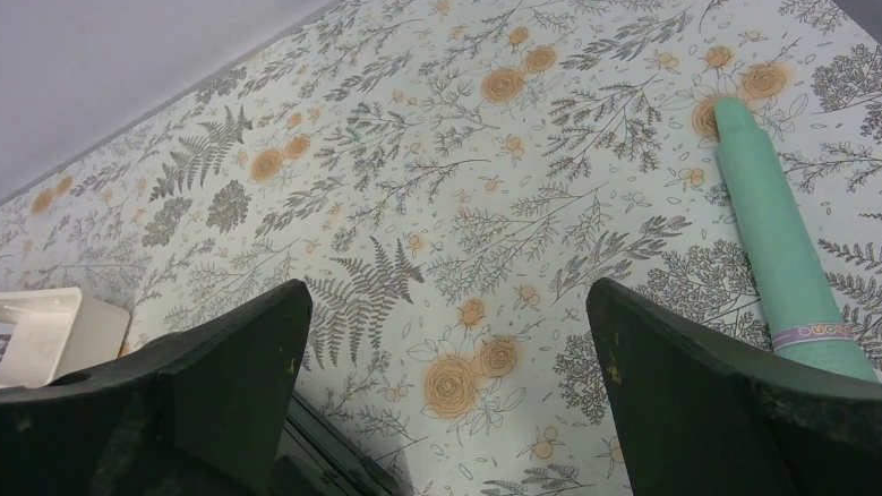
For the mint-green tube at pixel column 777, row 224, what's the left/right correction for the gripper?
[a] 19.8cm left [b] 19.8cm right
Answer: [b]
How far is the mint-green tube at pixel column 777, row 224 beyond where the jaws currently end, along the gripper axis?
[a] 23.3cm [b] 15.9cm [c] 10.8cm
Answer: [c]
